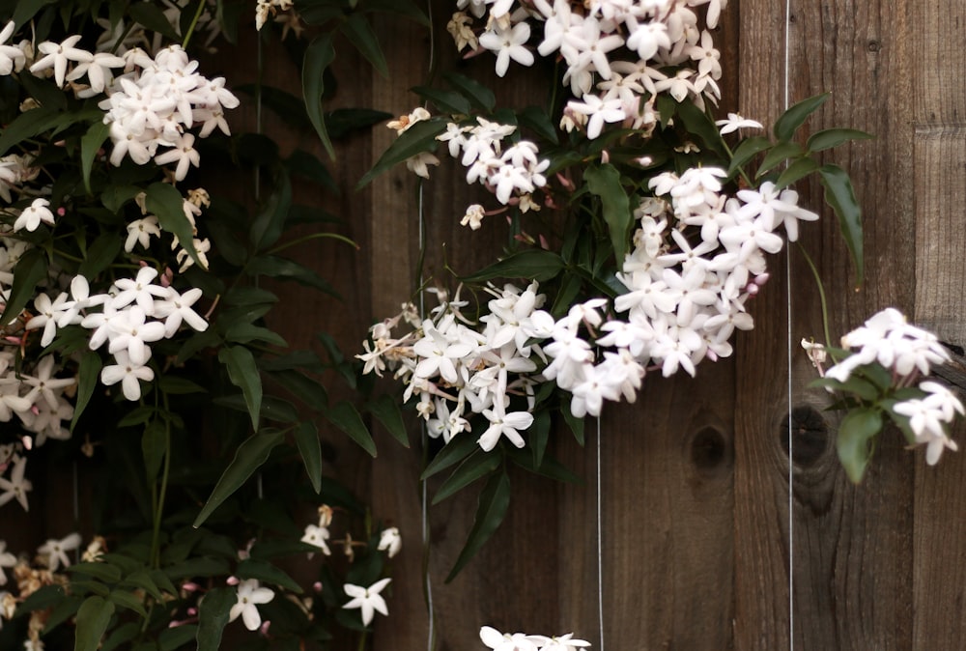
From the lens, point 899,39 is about 594 mm away.
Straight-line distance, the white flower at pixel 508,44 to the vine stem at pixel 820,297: 180 mm.
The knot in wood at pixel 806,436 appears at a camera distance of 615 mm.
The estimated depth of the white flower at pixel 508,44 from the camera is 594 mm.
